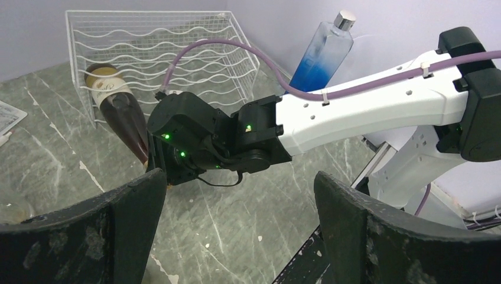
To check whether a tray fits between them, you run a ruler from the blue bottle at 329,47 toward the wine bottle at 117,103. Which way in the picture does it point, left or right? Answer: left
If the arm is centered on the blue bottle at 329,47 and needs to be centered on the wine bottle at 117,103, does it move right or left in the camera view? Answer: left
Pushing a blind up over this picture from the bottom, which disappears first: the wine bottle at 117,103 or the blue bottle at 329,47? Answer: the wine bottle
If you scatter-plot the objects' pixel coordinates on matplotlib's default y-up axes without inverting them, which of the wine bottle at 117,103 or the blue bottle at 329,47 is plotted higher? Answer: the wine bottle
